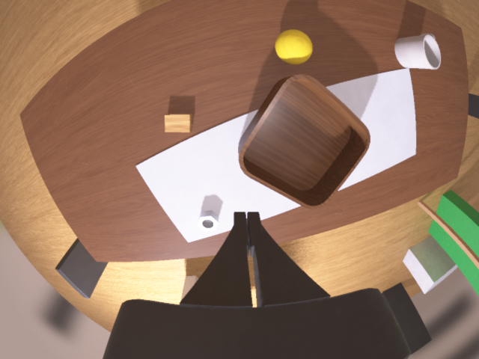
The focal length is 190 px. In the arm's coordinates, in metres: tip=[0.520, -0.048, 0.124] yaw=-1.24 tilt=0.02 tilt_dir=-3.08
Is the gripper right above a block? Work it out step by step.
Block: pixel (178, 123)
Spot straight below the gripper: (239, 140)
Gap right in the image ≈ -0.102 m
Gap up in the image ≈ 0.034 m
Image right, in the arm's axes = (cos(yaw), sin(yaw)) = (cos(-1.24), sin(-1.24)) = (0.325, -0.946)
Image up, in the arm's axes = (-sin(yaw), cos(yaw)) = (0.946, 0.325)
Move = gap right * image right + gap up * image up = -0.102 * (0.325, -0.946) + 0.034 * (0.946, 0.325) = (-0.001, 0.108) m
Target = tip + move = (0.520, -0.048) + (-0.001, 0.108) = (0.519, 0.060) m
Length of the move = sqrt((-0.001)^2 + 0.108^2) = 0.108 m
Lined up (within 0.02 m)? 0.108 >= 0.02, so no
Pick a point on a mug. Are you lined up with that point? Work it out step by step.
Mug: pixel (410, 57)
Spot straight below the gripper: (239, 140)
Gap right in the image ≈ 0.323 m
Gap up in the image ≈ 0.211 m
Image right, in the arm's axes = (cos(yaw), sin(yaw)) = (cos(-1.24), sin(-1.24)) = (0.325, -0.946)
Image up, in the arm's axes = (-sin(yaw), cos(yaw)) = (0.946, 0.325)
Move = gap right * image right + gap up * image up = 0.323 * (0.325, -0.946) + 0.211 * (0.946, 0.325) = (0.305, -0.237) m
Target = tip + move = (0.520, -0.048) + (0.305, -0.237) = (0.825, -0.285) m
Length of the move = sqrt(0.305^2 + (-0.237)^2) = 0.386 m
Lined up (within 0.02 m)? 0.386 >= 0.02, so no
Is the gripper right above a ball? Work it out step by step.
Ball: pixel (293, 46)
Spot straight below the gripper: (239, 140)
Gap right in the image ≈ 0.069 m
Gap up in the image ≈ 0.154 m
Image right, in the arm's axes = (cos(yaw), sin(yaw)) = (cos(-1.24), sin(-1.24)) = (0.325, -0.946)
Image up, in the arm's axes = (-sin(yaw), cos(yaw)) = (0.946, 0.325)
Move = gap right * image right + gap up * image up = 0.069 * (0.325, -0.946) + 0.154 * (0.946, 0.325) = (0.168, -0.015) m
Target = tip + move = (0.520, -0.048) + (0.168, -0.015) = (0.688, -0.063) m
Length of the move = sqrt(0.168^2 + (-0.015)^2) = 0.169 m
Lined up (within 0.02 m)? 0.169 >= 0.02, so no
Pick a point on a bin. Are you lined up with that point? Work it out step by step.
Bin: pixel (303, 142)
Spot straight below the gripper: (239, 140)
Gap right in the image ≈ 0.114 m
Gap up in the image ≈ 0.002 m
Image right, in the arm's axes = (cos(yaw), sin(yaw)) = (cos(-1.24), sin(-1.24)) = (0.325, -0.946)
Image up, in the arm's axes = (-sin(yaw), cos(yaw)) = (0.946, 0.325)
Move = gap right * image right + gap up * image up = 0.114 * (0.325, -0.946) + 0.002 * (0.946, 0.325) = (0.039, -0.107) m
Target = tip + move = (0.520, -0.048) + (0.039, -0.107) = (0.559, -0.155) m
Length of the move = sqrt(0.039^2 + (-0.107)^2) = 0.114 m
Lined up (within 0.02 m)? 0.114 >= 0.02, so no
